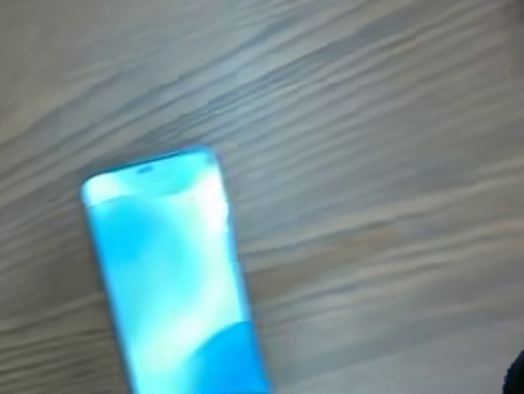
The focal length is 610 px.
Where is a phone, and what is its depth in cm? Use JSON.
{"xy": [160, 214], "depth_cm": 34.1}
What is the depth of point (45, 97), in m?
0.353
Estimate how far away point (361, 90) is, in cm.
35.2
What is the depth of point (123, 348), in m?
0.342
